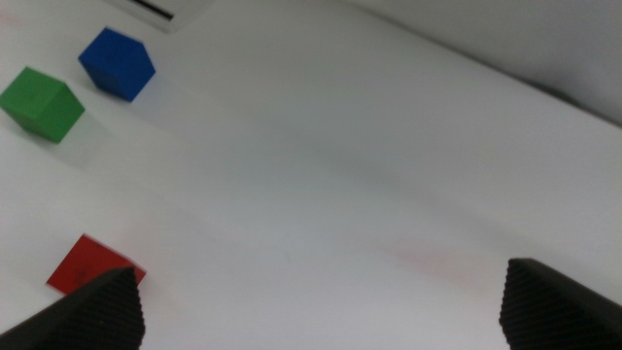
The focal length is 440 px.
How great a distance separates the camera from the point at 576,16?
456 mm

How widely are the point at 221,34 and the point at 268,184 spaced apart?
0.717 feet

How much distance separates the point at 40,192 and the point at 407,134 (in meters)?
0.404

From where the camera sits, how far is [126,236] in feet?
1.460

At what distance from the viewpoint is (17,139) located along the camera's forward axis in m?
0.490

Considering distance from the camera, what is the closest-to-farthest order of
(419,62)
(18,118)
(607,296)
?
(607,296) < (18,118) < (419,62)

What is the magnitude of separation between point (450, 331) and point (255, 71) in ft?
1.180

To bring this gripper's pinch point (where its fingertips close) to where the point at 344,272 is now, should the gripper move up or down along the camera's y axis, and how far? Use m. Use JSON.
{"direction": "down", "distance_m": 0.063}

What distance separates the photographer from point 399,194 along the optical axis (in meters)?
0.472

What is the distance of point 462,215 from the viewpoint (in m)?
0.464

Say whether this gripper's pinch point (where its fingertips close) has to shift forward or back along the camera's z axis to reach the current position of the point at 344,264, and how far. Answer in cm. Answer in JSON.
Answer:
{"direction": "forward", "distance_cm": 32.0}

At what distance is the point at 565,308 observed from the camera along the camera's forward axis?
9.3 cm

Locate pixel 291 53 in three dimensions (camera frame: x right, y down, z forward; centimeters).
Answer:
(-1.7, -15.4, 55.0)

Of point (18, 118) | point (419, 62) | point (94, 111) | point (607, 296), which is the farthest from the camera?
point (419, 62)

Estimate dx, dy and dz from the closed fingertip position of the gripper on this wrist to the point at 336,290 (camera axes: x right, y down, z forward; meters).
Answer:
(0.024, 0.078, 0.309)

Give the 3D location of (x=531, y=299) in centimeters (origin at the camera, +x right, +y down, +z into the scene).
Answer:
(5.4, 2.9, 10.5)

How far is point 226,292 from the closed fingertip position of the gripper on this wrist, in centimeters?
32.6

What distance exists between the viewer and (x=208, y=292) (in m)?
0.424

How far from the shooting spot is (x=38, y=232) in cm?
44.5

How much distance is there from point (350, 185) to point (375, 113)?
0.099m

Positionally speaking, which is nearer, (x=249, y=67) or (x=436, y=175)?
(x=436, y=175)

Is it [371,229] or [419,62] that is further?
[419,62]

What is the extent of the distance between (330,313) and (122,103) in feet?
1.093

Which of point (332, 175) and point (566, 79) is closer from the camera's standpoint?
point (332, 175)

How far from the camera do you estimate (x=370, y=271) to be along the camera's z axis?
0.436 metres

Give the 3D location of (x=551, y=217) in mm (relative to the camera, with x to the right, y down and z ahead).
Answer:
(261, 42, 465)

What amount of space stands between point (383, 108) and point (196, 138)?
0.720 feet
